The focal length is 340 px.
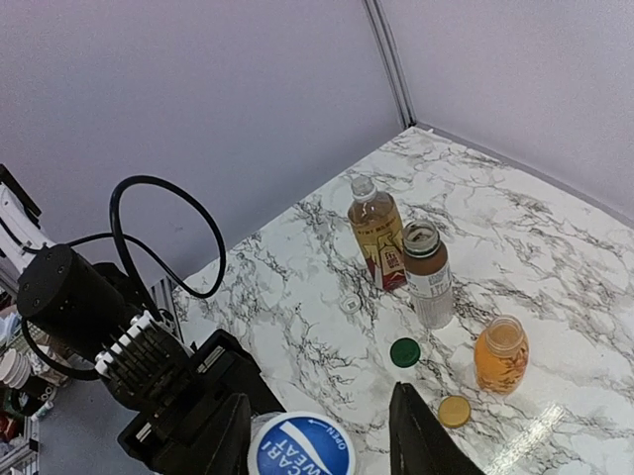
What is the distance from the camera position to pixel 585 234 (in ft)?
1.359

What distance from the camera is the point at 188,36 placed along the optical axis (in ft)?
1.772

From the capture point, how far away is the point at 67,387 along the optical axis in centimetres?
62.1

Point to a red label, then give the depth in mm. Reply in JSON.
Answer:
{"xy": [377, 237], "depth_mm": 433}

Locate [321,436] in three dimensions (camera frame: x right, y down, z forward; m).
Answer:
(0.003, 0.054, 0.080)

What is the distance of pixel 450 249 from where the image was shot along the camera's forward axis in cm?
51.3

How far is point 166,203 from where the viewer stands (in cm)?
67.6

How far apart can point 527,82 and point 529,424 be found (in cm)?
52.0

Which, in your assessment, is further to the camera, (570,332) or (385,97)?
(385,97)

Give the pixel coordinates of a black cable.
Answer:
[116,220]

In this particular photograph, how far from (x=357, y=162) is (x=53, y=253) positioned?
0.688 metres

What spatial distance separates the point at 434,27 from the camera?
1.867ft

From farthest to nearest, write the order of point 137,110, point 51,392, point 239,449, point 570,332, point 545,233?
point 51,392 > point 137,110 > point 545,233 > point 570,332 > point 239,449

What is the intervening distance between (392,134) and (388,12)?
12.92 inches

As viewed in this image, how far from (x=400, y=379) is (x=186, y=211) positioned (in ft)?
1.778

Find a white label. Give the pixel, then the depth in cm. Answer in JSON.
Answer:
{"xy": [428, 272], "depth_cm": 34.9}

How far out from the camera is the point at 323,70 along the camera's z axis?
703 mm

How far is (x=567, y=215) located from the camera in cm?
45.3

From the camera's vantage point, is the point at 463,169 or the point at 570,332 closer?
the point at 570,332

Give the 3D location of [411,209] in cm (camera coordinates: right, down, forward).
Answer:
(19.0, -4.7, 61.0)
